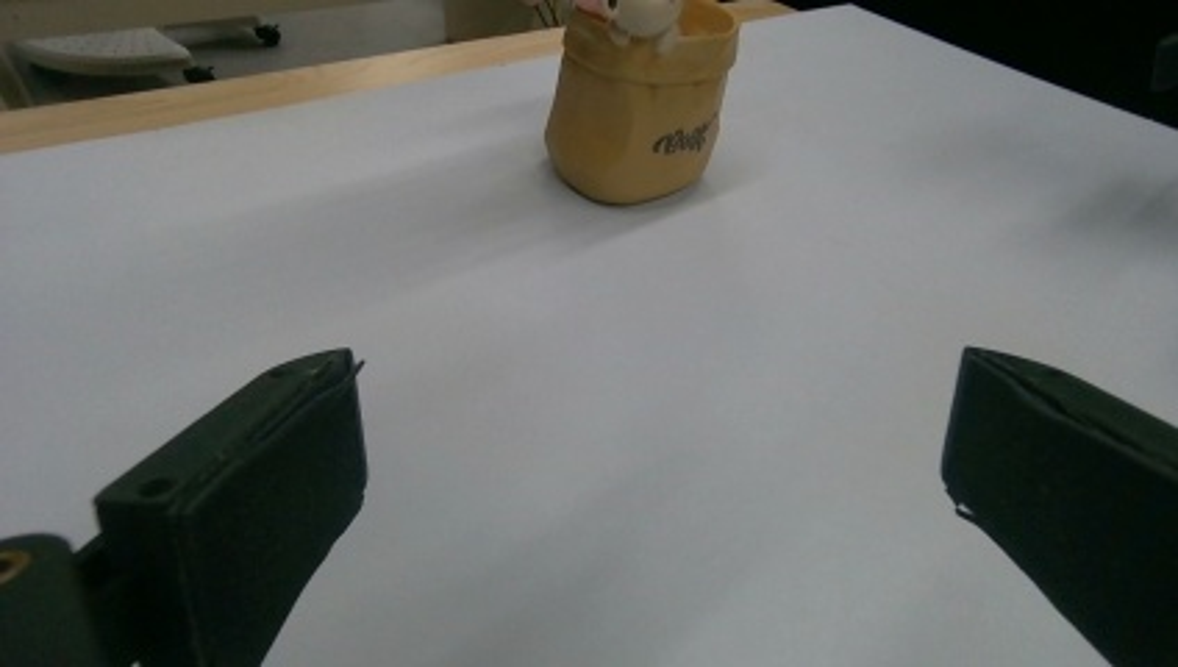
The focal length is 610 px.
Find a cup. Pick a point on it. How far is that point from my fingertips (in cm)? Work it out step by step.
Where the fingertips would meet: at (641, 373), depth ≈ 11.4 cm
Cup: at (640, 106), depth ≈ 25.5 cm
Ahead = object depth − fingertip depth = 25.5 − 11.4 = 14.1 cm
Right of the fingertips ≈ 1.2 cm
Down from the fingertips ≈ -10.4 cm
Straight-line distance = √(ahead² + right² + down²) = √(14.1² + 1.2² + (-10.4)²) = 17.6 cm
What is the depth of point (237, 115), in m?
0.319
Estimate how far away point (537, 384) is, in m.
0.208
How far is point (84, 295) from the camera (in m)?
0.216
